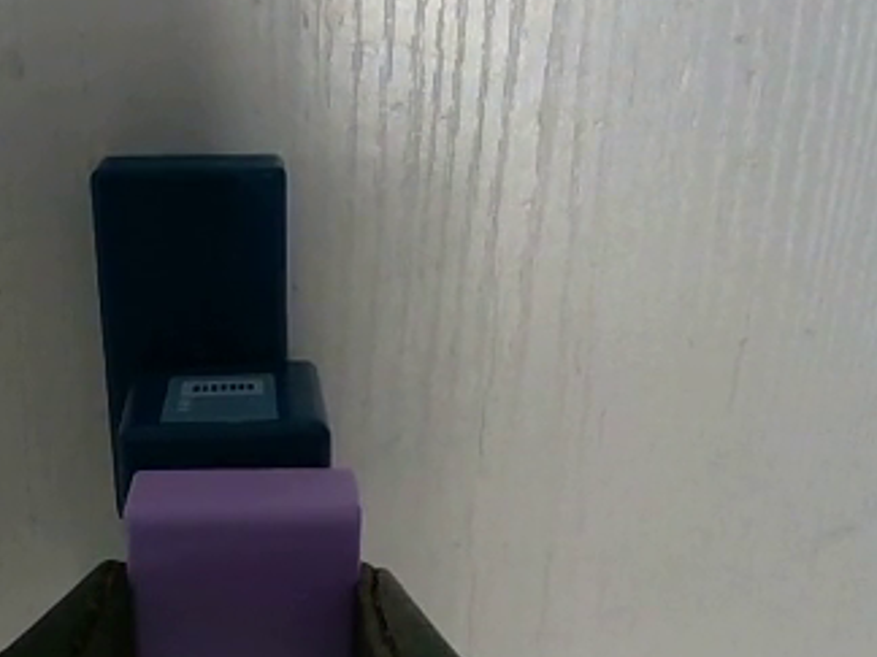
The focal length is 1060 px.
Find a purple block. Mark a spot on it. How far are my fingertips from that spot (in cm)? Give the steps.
Where the fingertips would meet: at (248, 588), depth ≈ 14.9 cm
Purple block: at (242, 550), depth ≈ 13.6 cm
Ahead = object depth - fingertip depth = 13.6 - 14.9 = -1.3 cm
Right of the fingertips ≈ 0.0 cm
Down from the fingertips ≈ -0.6 cm
Distance = sqrt(ahead^2 + right^2 + down^2) = sqrt((-1.3)^2 + 0.0^2 + (-0.6)^2) = 1.4 cm
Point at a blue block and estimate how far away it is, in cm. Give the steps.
Location: (242, 415)
Edges: (116, 444), (323, 404)
Apparent span = sqrt((323 - 116)^2 + (444 - 404)^2) = 211 px
True span ≈ 3.0 cm
Depth = focal length * true span / apparent span = 1060 * 3.0 / 211 = 15.1 cm
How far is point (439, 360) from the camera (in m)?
0.188
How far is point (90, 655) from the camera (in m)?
0.115
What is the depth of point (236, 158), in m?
0.166
